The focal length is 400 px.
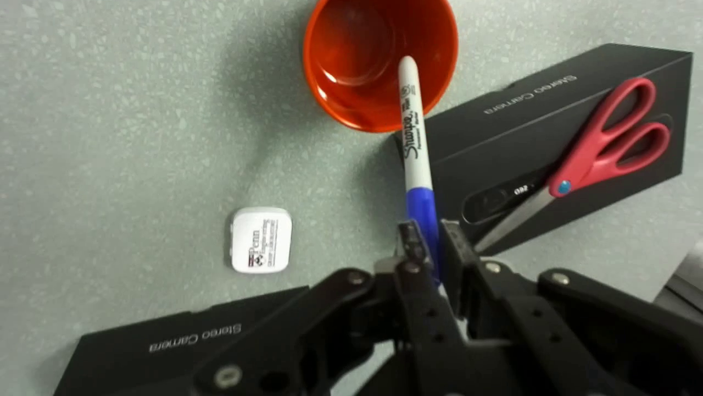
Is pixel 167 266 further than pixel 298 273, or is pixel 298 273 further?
pixel 298 273

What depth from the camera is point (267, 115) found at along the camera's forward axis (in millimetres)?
309

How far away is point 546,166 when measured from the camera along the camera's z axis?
289 mm

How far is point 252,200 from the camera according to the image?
1.104 ft

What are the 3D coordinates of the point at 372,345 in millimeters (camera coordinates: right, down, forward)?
(6, 45, 124)

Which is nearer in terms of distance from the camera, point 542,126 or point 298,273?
point 542,126

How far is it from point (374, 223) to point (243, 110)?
0.15 metres

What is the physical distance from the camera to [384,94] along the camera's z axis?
28.7cm

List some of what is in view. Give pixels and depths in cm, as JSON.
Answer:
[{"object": "marker", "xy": [415, 132], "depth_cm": 19.7}, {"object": "white case", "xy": [261, 240], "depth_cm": 33.8}]

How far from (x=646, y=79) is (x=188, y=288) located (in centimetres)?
38.6

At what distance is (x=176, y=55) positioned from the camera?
0.28m

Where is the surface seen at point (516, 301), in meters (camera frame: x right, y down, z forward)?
(0.041, 0.026, 0.101)

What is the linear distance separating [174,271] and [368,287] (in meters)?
0.28

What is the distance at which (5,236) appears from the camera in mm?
304

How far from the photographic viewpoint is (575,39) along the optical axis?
0.34 meters

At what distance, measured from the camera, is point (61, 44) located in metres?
0.26

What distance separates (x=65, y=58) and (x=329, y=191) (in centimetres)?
20.7

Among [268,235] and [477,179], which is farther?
[268,235]
